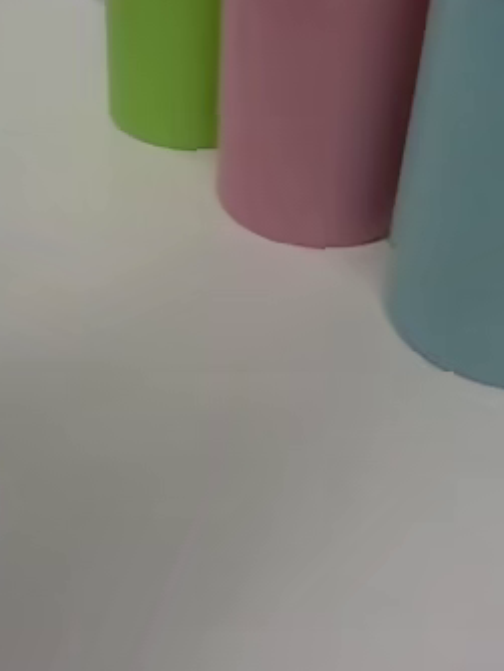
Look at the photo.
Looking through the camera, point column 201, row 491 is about thirty-nine centimetres away.
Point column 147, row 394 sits forty-three centimetres from the camera.
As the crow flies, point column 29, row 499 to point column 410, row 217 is twenty-five centimetres.
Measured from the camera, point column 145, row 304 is forty-nine centimetres away.
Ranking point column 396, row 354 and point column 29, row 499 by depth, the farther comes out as point column 396, row 354.
